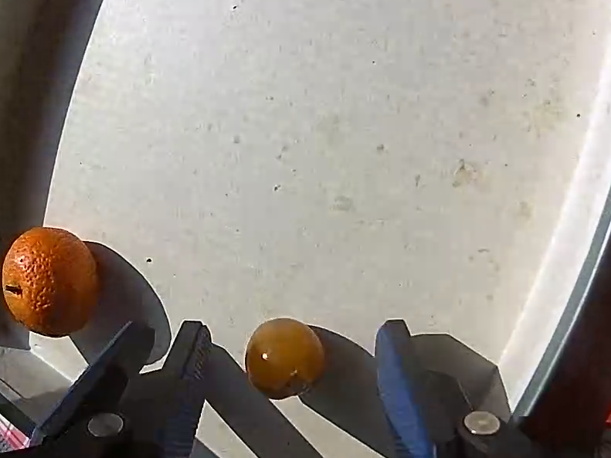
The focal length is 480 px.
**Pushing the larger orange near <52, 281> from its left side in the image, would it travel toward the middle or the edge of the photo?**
The middle

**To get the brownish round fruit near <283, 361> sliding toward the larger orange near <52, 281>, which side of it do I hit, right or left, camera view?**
Right

